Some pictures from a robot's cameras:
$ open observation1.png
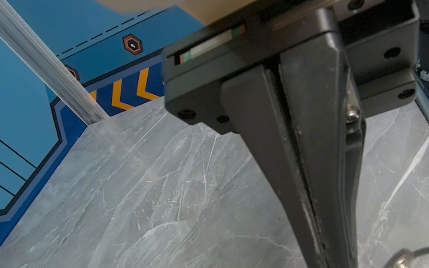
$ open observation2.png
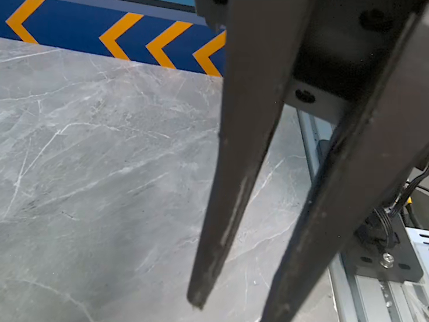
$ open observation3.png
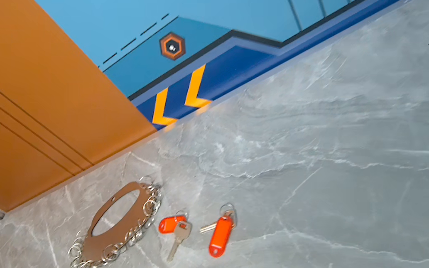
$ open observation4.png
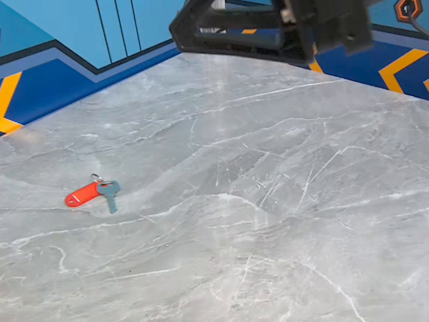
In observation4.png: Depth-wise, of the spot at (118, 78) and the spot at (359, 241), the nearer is the spot at (359, 241).
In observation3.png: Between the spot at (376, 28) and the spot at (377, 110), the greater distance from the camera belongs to the spot at (376, 28).
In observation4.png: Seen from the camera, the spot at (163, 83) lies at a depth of 0.67 m.
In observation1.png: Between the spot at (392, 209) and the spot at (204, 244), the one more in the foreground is the spot at (392, 209).
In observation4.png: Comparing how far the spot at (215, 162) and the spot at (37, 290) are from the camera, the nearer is the spot at (37, 290).
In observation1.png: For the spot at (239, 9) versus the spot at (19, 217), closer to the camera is the spot at (239, 9).
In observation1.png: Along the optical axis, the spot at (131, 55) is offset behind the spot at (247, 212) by 0.43 m.
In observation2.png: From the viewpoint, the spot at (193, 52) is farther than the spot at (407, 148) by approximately 0.59 m.
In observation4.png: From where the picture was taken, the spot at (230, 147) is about 0.49 m away.
